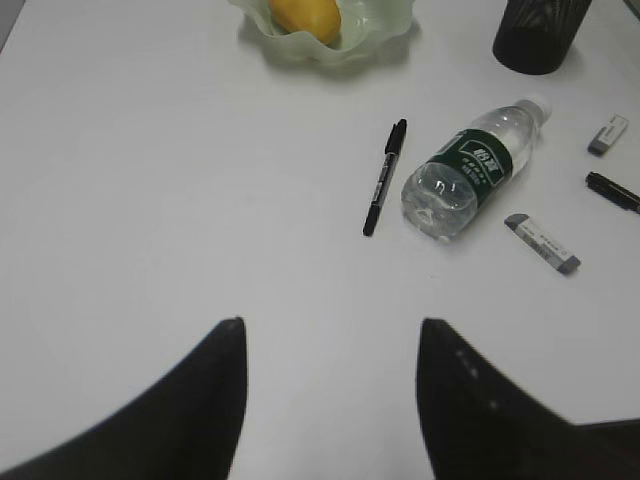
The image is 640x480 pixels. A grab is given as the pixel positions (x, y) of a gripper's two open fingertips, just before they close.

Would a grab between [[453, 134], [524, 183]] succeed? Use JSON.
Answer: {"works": true}

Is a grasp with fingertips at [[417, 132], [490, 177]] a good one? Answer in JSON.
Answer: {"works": false, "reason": "finger_hits_object"}

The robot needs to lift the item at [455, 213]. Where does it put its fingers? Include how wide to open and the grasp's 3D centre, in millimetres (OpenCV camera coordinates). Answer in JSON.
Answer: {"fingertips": [[451, 134], [526, 181]], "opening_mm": 77, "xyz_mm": [145, -56, 428]}

